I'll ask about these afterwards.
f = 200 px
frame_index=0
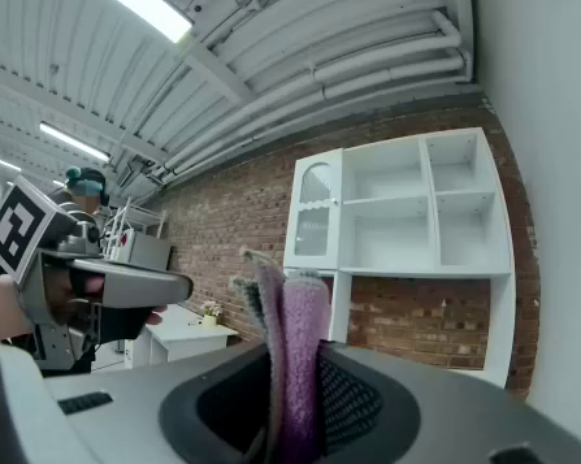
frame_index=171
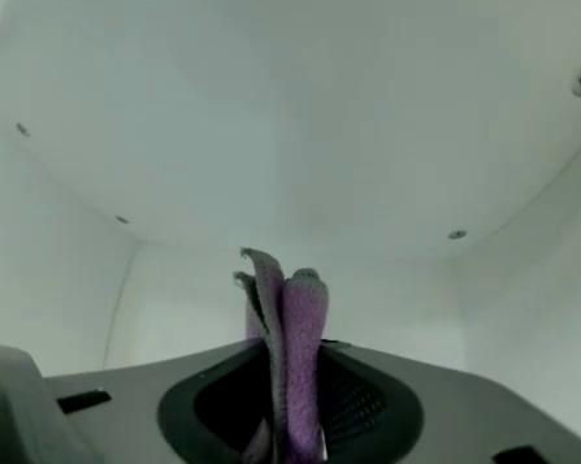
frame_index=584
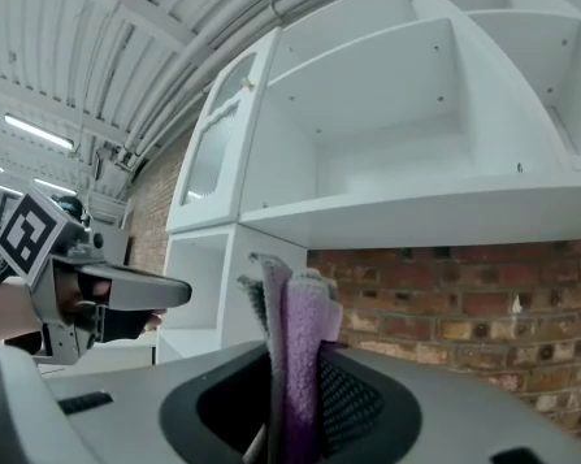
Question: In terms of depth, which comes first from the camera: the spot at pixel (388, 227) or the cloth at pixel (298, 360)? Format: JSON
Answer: {"value": "cloth at pixel (298, 360)"}

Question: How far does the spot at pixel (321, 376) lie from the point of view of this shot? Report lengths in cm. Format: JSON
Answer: {"value_cm": 8.2}

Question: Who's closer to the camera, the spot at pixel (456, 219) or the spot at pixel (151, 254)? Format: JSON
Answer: {"value": "spot at pixel (456, 219)"}

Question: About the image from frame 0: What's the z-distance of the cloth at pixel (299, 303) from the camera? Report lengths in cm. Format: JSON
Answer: {"value_cm": 9.5}

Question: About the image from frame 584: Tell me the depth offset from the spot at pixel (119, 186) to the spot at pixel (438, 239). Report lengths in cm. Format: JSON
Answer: {"value_cm": -285.6}

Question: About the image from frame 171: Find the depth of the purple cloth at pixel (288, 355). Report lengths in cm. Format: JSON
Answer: {"value_cm": 8.6}

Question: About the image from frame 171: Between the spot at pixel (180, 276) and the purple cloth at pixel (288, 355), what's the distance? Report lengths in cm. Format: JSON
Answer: {"value_cm": 17.2}

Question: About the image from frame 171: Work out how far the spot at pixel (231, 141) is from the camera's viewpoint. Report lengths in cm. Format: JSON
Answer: {"value_cm": 9.2}

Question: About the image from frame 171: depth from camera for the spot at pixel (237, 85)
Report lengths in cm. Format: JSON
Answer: {"value_cm": 6.7}

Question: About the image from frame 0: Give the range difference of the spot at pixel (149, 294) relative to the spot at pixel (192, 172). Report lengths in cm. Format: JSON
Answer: {"value_cm": -271.3}

